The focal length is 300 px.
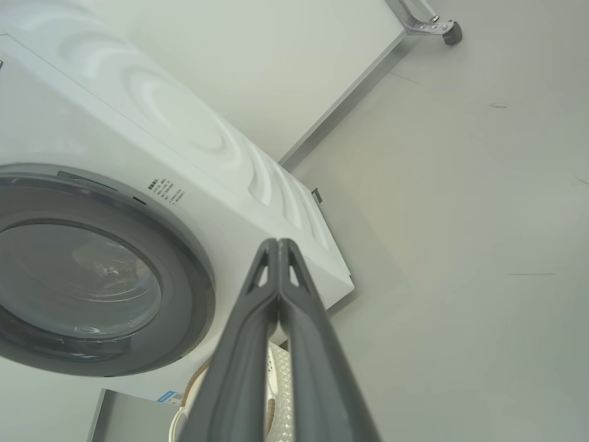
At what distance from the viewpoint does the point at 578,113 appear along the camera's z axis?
56.1cm

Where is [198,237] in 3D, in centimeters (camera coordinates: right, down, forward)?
(-15.8, 2.5, 48.6)

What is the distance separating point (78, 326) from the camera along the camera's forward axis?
1.865ft

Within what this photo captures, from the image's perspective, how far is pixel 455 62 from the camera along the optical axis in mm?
888

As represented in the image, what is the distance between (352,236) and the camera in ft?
2.587

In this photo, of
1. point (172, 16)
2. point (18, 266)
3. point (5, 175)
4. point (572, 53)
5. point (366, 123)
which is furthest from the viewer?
point (366, 123)

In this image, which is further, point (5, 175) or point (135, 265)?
point (135, 265)

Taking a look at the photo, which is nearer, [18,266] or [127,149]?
[127,149]

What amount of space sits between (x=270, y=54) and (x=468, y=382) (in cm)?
97.7

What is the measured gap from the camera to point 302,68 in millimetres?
1013

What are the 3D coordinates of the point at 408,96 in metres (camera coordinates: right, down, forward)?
(0.336, -0.368, 0.951)

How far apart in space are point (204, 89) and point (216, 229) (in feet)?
2.219

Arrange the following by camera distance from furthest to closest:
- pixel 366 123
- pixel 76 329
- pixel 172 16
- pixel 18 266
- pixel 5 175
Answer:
pixel 366 123 → pixel 172 16 → pixel 76 329 → pixel 18 266 → pixel 5 175

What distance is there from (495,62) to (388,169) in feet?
1.124

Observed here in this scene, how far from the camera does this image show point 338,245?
80.2cm

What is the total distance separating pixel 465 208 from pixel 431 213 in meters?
0.064

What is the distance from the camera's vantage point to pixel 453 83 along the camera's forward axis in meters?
0.845

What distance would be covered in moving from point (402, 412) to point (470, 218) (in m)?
0.365

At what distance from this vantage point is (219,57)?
94.1cm

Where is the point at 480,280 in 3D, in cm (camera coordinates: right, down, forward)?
(30.4, 9.8, 51.3)

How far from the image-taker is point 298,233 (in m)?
0.625

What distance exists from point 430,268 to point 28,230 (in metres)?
0.689

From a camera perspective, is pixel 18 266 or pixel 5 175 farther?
pixel 18 266
